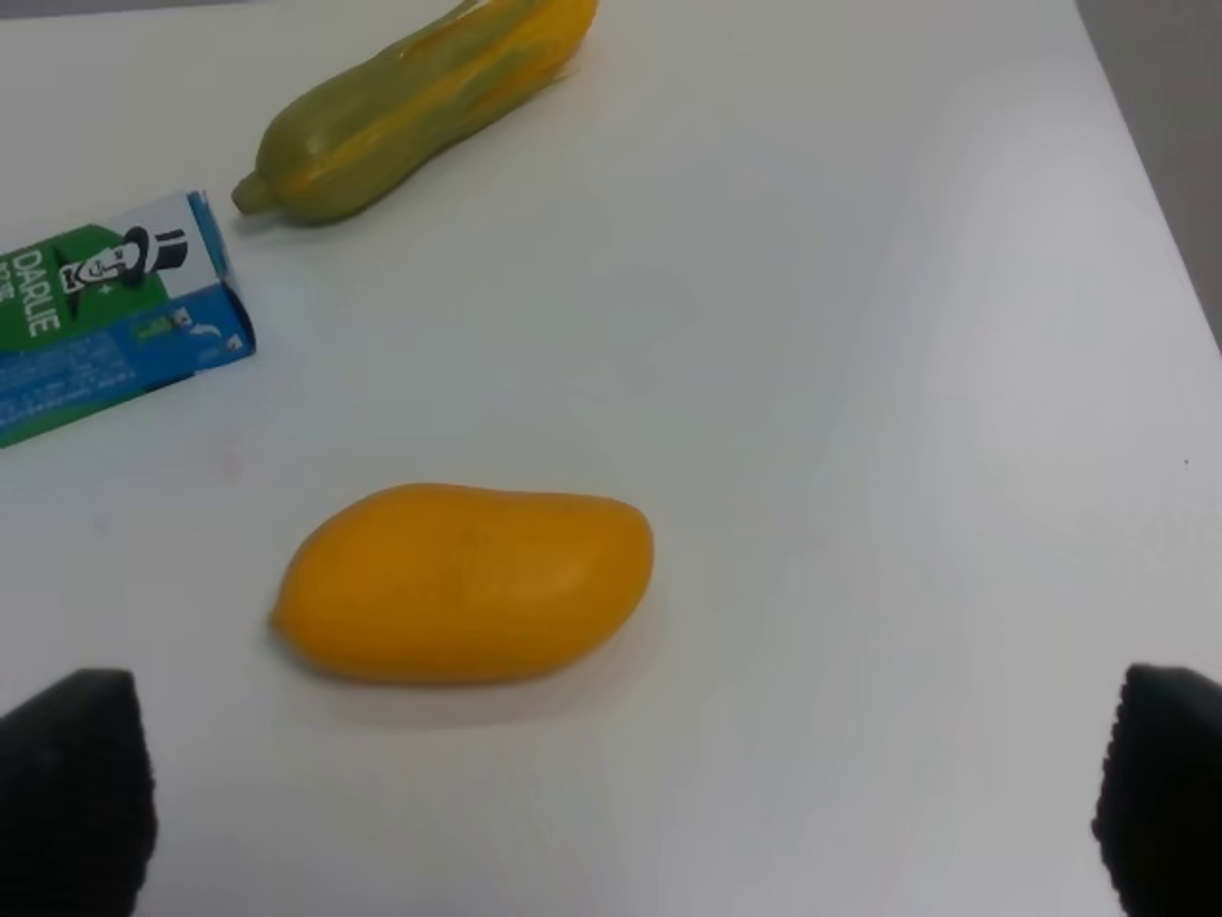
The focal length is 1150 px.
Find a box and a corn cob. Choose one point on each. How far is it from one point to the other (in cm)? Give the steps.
Box: at (115, 316), depth ≈ 44.1 cm
Corn cob: at (411, 106), depth ≈ 50.5 cm
Difference in the image plane ≈ 14.3 cm
Depth difference = 50.5 - 44.1 = 6.4 cm
Straight-line distance = √(difference in the image plane² + depth difference²) = √(14.3² + 6.4²) = 15.7 cm
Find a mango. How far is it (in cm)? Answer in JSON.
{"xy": [463, 583], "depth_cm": 34.9}
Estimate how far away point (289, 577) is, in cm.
36.6
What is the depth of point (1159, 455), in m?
0.425
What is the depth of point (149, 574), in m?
0.422
